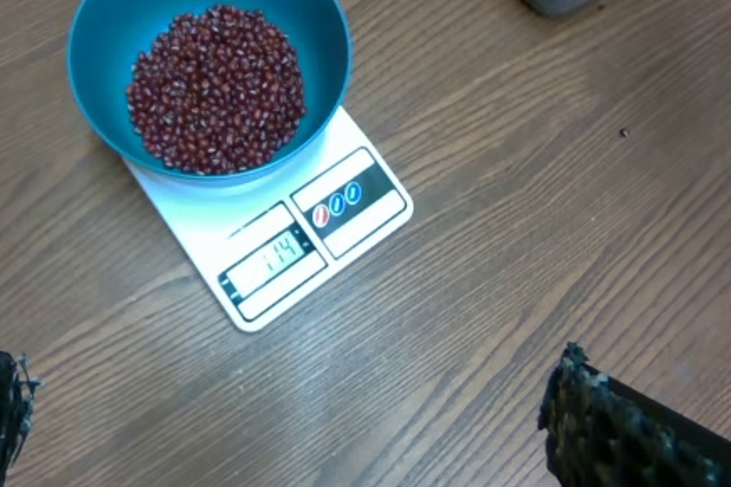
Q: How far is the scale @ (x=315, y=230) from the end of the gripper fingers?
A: 28.5 centimeters
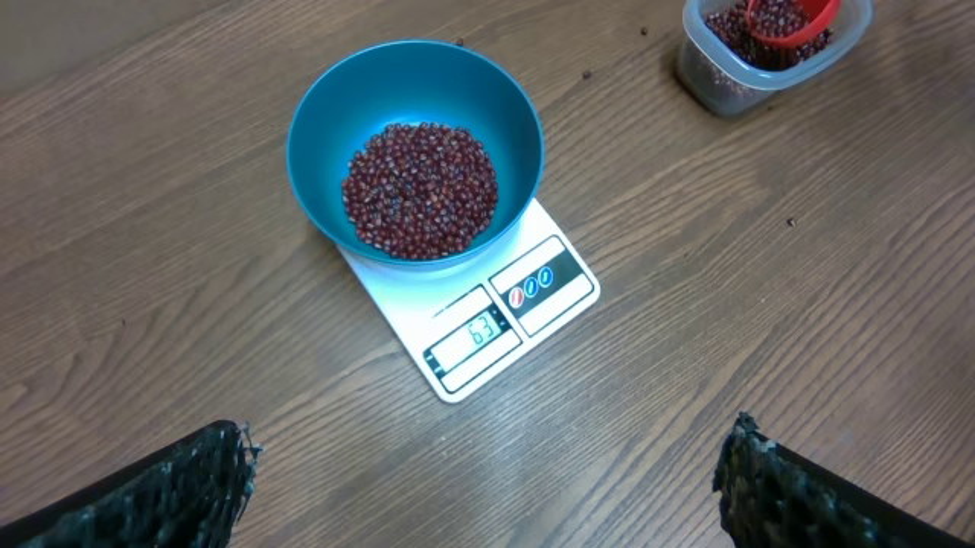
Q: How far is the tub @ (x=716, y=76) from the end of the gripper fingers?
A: 43.7 centimeters
